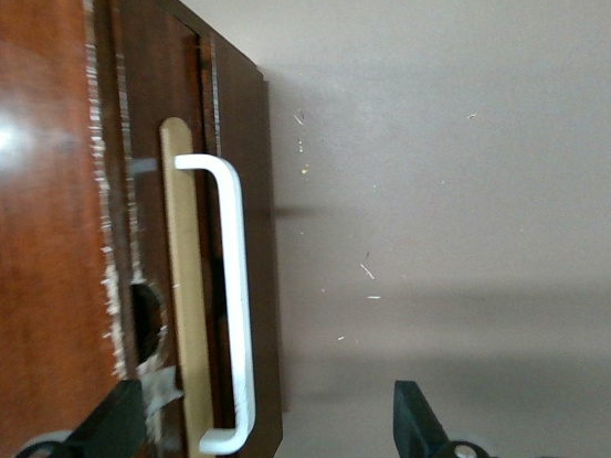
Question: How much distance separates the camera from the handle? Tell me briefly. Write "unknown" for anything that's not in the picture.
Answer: Measured from the camera, the handle is 21.9 cm away.

